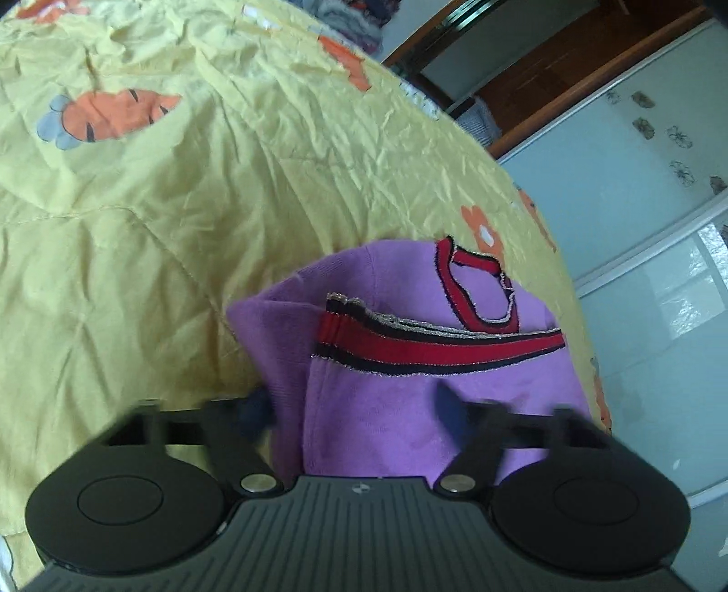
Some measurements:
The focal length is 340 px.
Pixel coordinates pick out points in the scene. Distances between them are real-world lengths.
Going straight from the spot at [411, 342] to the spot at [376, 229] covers 0.099 m.
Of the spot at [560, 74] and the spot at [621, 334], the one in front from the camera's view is the spot at [621, 334].
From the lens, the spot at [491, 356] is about 0.273 m away.
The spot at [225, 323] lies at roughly 0.148 m from the camera.
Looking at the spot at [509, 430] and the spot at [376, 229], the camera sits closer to the spot at [509, 430].
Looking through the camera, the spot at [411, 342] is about 0.209 m away.
